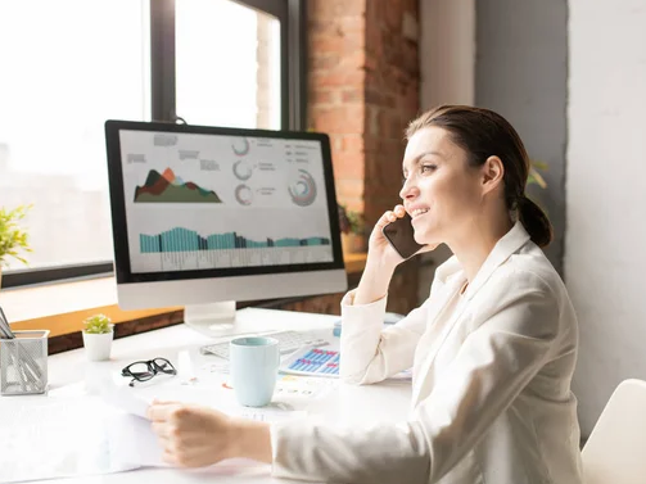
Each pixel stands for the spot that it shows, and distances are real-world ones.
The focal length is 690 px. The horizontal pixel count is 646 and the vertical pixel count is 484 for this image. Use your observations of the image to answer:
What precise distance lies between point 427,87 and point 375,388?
2.23 m

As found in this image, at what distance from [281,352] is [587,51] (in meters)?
1.99

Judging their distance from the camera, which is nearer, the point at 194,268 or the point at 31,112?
the point at 194,268

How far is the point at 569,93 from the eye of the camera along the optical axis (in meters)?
2.88

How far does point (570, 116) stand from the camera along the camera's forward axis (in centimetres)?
288

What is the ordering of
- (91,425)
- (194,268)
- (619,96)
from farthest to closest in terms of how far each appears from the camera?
(619,96), (194,268), (91,425)

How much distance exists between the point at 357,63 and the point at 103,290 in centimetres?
149

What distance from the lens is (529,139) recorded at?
3.00m

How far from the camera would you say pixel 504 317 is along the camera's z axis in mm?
973

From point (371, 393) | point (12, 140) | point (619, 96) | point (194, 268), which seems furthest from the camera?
point (619, 96)

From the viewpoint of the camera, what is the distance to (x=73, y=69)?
220 cm

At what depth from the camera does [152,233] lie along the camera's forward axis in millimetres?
1610

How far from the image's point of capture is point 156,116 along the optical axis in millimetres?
2370

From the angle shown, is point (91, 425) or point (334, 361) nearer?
point (91, 425)

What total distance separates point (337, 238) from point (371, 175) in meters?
1.15

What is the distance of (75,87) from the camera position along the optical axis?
2207 mm

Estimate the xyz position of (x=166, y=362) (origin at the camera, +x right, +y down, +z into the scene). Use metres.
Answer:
(-0.33, 0.25, 1.45)

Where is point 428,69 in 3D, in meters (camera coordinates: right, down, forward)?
(0.50, -0.82, 3.30)

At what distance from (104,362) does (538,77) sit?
2239mm

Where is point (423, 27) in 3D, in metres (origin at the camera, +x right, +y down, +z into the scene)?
(0.48, -1.02, 3.31)

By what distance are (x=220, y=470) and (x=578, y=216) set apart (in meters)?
2.32

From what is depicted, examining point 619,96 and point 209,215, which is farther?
point 619,96

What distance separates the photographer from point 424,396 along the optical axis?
110 centimetres
